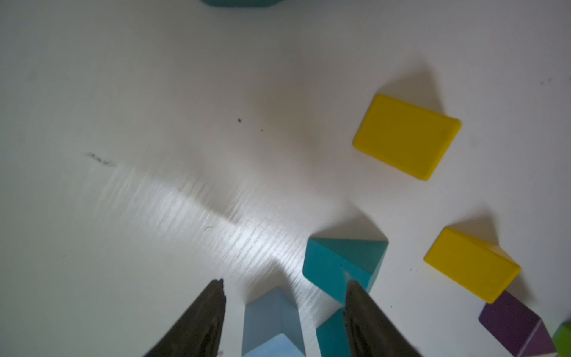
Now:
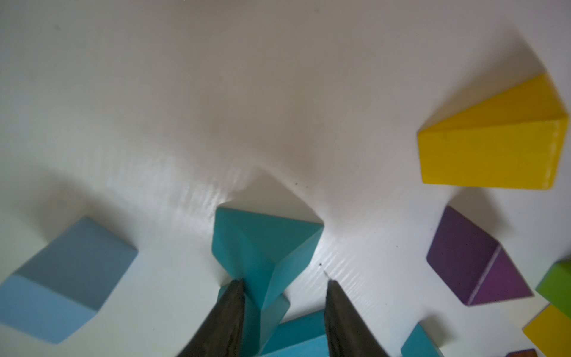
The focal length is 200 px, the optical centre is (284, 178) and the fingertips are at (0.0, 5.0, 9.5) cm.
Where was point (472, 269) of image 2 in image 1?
[519, 332]
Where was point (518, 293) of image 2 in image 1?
[549, 350]
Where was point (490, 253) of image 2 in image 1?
[533, 323]
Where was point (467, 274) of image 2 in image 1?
[515, 335]
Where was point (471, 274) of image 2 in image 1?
[518, 335]
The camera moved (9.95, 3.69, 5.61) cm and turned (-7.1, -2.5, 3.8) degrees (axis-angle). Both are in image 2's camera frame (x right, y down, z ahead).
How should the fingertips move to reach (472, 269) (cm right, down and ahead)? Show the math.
Same point in image 1: (519, 332)
Lens distortion: small, but non-square pixels can throw off triangulation
Estimated depth ≈ 10.0 cm
Right of the camera ≈ 9.4 cm
Down from the camera ≈ 4.3 cm
Offset = (right, down, depth) - fingertips = (9.4, 4.3, 10.0) - (0.0, 5.0, 9.5) = (9.4, -0.7, 0.5) cm
Between the fingers? no
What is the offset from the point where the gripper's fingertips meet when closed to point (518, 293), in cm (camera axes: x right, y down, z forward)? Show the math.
Same point in image 1: (549, 350)
Lens distortion: small
Without the rotation = (549, 350) rotated by (7.1, 2.5, -3.8) degrees = (559, 302)
Disparity in x = 559 - 518 = 41 px
Pixels from centre = 559 - 284 = 275 px
Depth = (focal length · move right - pixels from centre · move ahead) / disparity = (200 · 9.95 - 275 · 5.61) / 41 = (1990 - 1542.75) / 41 = 447.25 / 41 = 10.9 cm
Right of the camera ≈ 12.8 cm
Down from the camera ≈ 5.9 cm
Offset = (right, down, depth) - fingertips = (12.8, 5.9, 10.9) - (0.0, 5.0, 9.5) = (12.8, 0.9, 1.4) cm
Between the fingers? no
